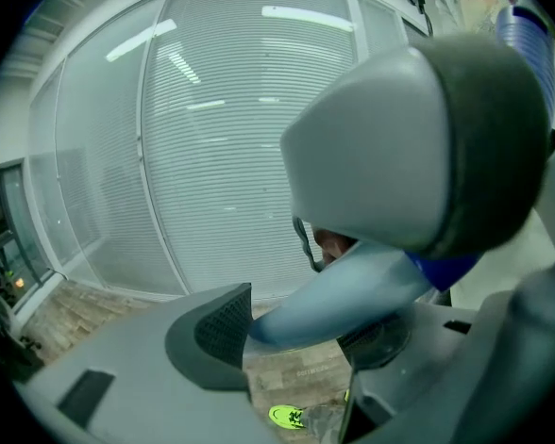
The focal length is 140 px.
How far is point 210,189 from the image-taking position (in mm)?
725

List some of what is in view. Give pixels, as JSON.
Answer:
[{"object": "blind-covered glass partition", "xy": [218, 162]}]

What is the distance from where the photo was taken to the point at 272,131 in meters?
0.632

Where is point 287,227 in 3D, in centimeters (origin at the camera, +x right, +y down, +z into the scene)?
(6.0, 3.5, 85.7)

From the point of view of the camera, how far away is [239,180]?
720mm

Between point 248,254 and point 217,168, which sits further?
point 248,254

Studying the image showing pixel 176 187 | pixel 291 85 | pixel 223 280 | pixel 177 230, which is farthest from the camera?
pixel 223 280

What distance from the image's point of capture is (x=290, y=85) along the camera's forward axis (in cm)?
53.5

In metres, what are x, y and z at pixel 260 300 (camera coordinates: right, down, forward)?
(-0.148, 0.640, 1.088)

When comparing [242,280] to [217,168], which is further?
[242,280]

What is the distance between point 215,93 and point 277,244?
0.918 metres

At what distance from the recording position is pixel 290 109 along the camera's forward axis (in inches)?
23.23

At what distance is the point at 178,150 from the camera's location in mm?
623

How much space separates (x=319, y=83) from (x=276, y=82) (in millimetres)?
228

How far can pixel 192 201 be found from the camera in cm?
74.3

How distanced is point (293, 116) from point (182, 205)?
30.42 inches

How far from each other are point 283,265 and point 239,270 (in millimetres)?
312

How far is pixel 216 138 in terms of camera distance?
62.2 cm
